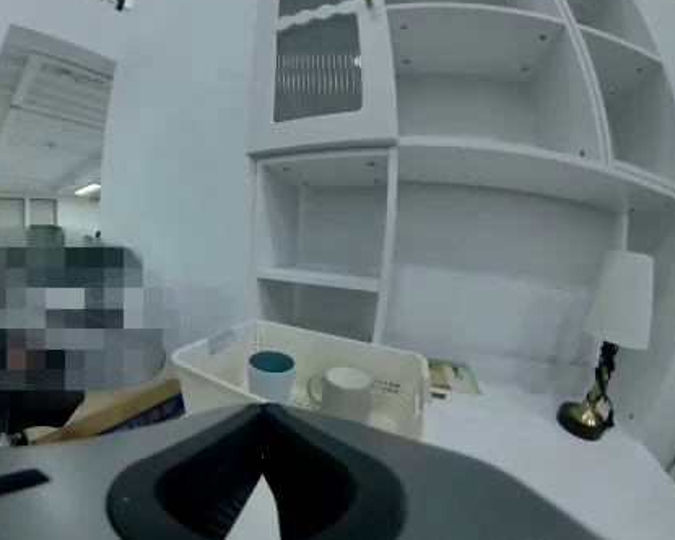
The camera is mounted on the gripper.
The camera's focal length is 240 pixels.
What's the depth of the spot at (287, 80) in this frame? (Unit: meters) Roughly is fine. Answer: Roughly 0.44 m.
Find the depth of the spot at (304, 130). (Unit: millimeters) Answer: Roughly 438 mm.
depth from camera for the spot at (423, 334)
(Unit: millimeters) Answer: It's 675 mm away.
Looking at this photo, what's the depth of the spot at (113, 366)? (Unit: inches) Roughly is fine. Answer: I'd estimate 3 in.
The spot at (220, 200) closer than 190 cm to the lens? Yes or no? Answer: Yes
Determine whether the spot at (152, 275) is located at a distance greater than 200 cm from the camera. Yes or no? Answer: No
